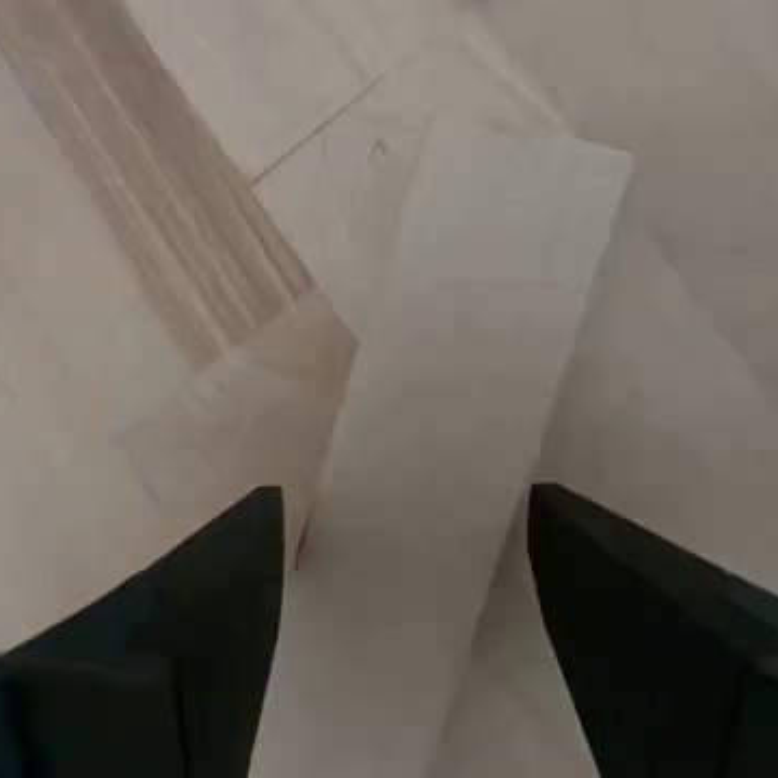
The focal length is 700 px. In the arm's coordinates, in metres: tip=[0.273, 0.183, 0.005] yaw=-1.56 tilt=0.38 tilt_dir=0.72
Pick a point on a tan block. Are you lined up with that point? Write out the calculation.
Tan block: at (452, 435)
Spot straight below the gripper: (406, 505)
Error right in the image: about 0.007 m
Error up in the image: about 0.012 m
Image right, in the arm's axes = (cos(yaw), sin(yaw)) = (cos(-1.56), sin(-1.56)) = (0.011, -1.000)
Image up, in the arm's axes = (-sin(yaw), cos(yaw)) = (1.000, 0.011)
Move = error right * image right + error up * image up = 0.007 * (0.011, -1.000) + 0.012 * (1.000, 0.011) = (0.012, -0.007) m
Goal = tip + move = (0.273, 0.183) + (0.012, -0.007) = (0.285, 0.176) m
Length of the move = sqrt(0.012^2 + (-0.007)^2) = 0.014 m
Lined up (within 0.02 m)? 0.014 < 0.02, so yes
